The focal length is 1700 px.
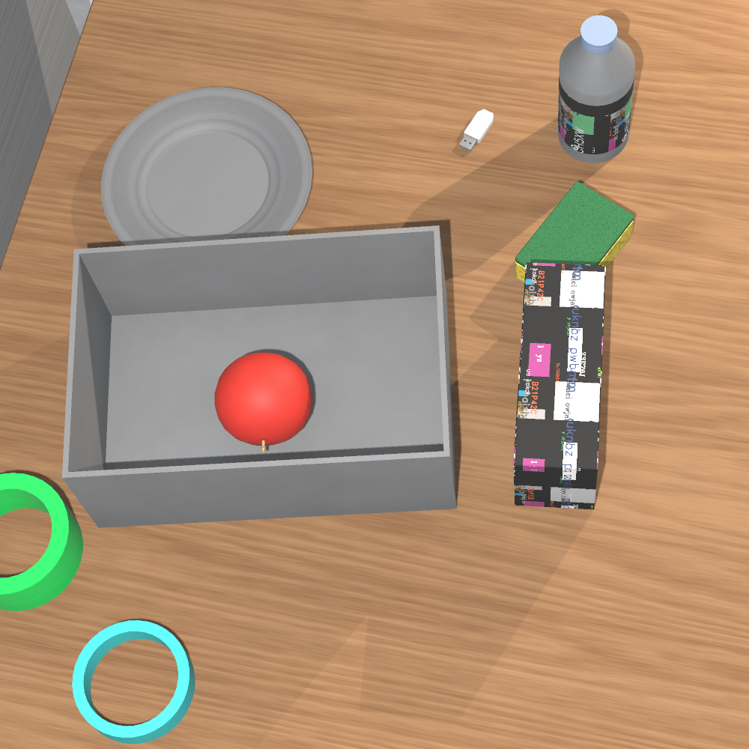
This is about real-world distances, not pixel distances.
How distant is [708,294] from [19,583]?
625 mm

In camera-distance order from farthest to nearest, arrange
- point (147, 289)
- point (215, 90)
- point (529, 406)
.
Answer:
point (215, 90)
point (147, 289)
point (529, 406)

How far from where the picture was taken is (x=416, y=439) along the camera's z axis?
4.691 feet

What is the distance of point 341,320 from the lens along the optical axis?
1481 millimetres

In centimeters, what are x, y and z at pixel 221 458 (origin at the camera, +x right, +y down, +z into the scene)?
(-12.9, 7.1, 143.8)

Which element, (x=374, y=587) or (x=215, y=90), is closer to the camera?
(x=374, y=587)

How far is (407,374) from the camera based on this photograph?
1.45 metres

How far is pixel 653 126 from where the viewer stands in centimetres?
153.5

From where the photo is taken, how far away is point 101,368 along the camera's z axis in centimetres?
145.1

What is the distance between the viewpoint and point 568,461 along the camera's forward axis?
131.3cm

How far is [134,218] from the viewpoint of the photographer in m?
1.53

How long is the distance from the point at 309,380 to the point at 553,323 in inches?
8.93

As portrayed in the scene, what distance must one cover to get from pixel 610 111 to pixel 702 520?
35.6cm

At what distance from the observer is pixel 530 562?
4.530ft

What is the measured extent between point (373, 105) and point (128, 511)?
0.45 meters

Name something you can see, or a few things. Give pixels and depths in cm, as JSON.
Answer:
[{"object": "plug", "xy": [476, 129], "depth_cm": 154.2}]

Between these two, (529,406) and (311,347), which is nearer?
(529,406)

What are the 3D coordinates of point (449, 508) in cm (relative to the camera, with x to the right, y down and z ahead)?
(6.1, 11.0, 140.3)
